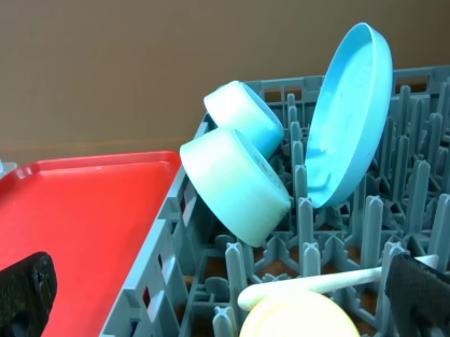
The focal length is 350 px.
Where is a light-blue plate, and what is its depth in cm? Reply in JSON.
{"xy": [357, 138], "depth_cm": 27.9}
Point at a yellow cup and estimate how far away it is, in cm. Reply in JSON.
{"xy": [297, 313], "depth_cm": 16.7}
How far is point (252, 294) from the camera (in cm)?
21.1
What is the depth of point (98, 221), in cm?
44.0
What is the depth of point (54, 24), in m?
0.591
